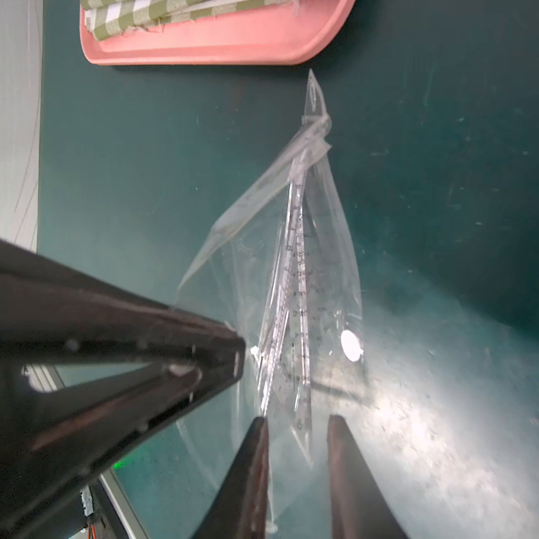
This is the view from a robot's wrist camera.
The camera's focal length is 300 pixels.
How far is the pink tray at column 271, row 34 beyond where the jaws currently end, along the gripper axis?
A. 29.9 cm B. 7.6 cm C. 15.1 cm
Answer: C.
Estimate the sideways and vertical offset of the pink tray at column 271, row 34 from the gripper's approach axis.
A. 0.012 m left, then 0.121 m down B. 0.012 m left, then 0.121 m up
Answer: B.
